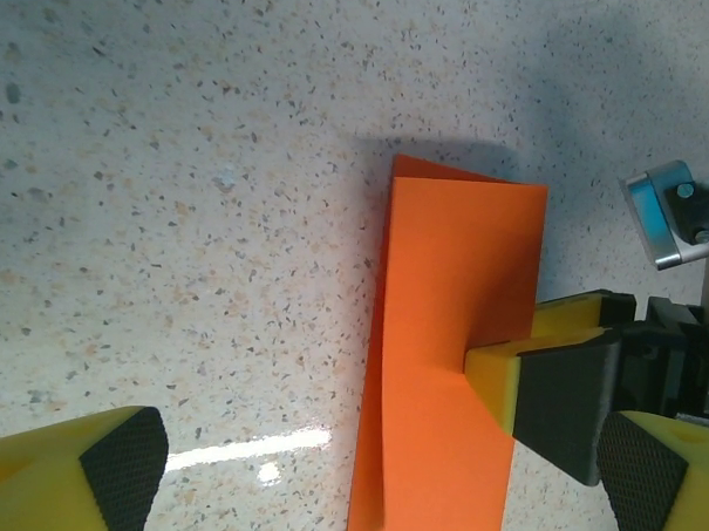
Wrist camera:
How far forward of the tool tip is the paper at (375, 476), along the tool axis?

roughly 8.4 centimeters

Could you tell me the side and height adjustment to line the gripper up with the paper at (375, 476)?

left 0.3 centimeters / down 12.2 centimeters

